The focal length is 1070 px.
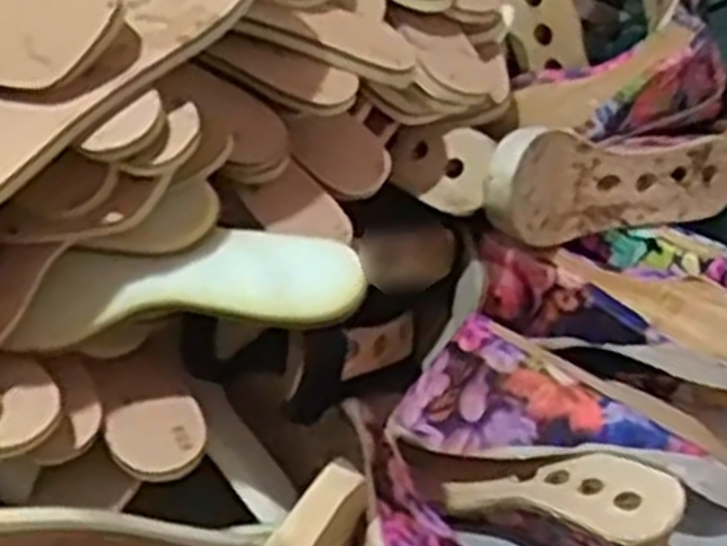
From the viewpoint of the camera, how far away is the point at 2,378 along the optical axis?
2.019ft

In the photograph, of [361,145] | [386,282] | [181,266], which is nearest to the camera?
[181,266]

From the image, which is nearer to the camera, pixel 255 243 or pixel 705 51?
pixel 255 243

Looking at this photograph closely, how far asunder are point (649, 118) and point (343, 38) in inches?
11.56

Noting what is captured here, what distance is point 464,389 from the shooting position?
0.70 m

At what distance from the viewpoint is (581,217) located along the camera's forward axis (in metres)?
0.77

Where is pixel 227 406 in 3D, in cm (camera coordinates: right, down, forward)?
(-8.9, 9.0, 74.4)

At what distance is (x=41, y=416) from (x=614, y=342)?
0.36m

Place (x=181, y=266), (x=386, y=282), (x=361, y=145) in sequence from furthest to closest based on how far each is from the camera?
(x=386, y=282) → (x=361, y=145) → (x=181, y=266)

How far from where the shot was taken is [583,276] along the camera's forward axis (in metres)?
0.75

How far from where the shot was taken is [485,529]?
0.72 meters

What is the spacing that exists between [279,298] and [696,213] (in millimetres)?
369

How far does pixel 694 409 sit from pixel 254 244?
14.34 inches

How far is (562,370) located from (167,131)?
295mm

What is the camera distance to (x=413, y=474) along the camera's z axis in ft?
2.39

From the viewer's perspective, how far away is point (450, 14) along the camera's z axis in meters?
0.78

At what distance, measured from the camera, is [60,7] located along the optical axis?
0.56 meters

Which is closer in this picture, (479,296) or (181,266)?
(181,266)

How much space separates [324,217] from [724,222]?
336 millimetres

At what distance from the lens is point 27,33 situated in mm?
563

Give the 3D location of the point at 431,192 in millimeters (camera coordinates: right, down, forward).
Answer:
(48, -56, 746)

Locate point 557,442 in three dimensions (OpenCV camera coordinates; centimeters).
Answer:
(12.6, 11.1, 68.8)

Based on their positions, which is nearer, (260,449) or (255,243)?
(255,243)
